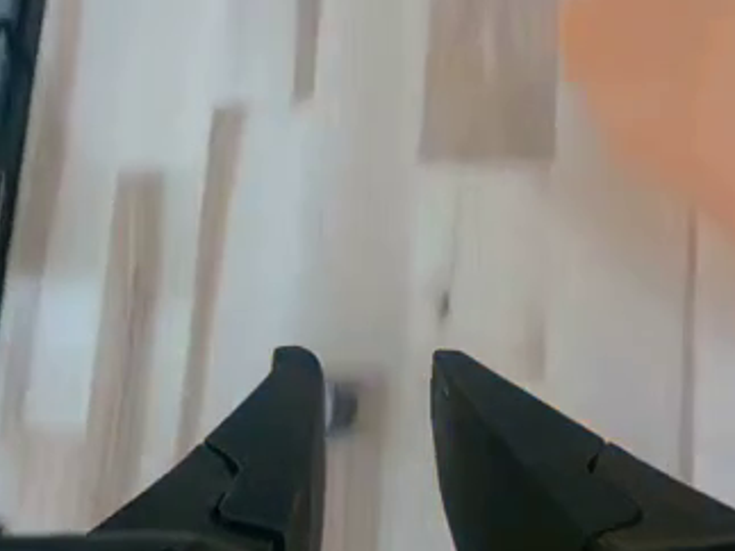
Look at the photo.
**Estimate depth: the point at (71, 426).**
Around 29.2cm

**What's the camera depth reading for the point at (378, 67)?**
Around 27.1cm

**Tell me the distance from the camera to the point at (387, 201).**
Around 26.4cm

**Please compute the straight-line distance between the point at (510, 540) and the point at (378, 67).**
Around 22.0cm

**Find out if the point at (510, 540) is farther than 14cm from the camera**
No

**Quick one: the point at (46, 274) nearer the lens than the point at (563, 76)?**
No

**How far is it from the point at (46, 274) over to the point at (151, 395)?**
Around 7.4cm

